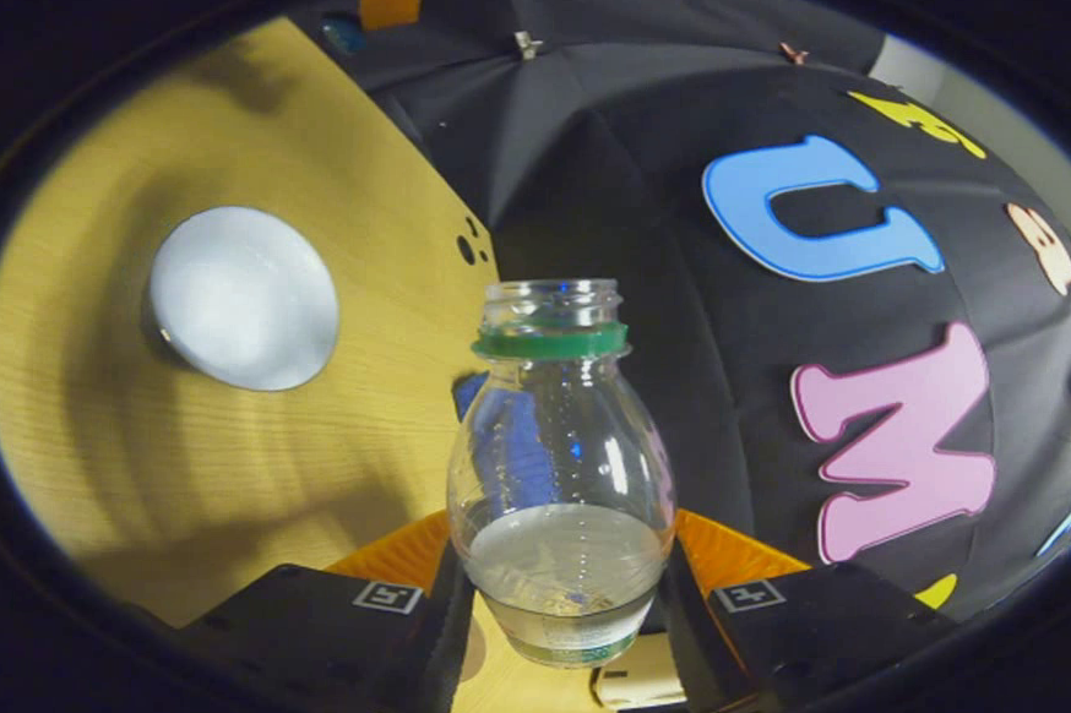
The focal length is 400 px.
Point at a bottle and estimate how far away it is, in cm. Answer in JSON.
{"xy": [559, 474], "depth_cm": 8.9}
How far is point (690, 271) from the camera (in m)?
0.514
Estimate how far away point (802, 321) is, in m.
0.432
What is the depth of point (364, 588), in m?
0.076
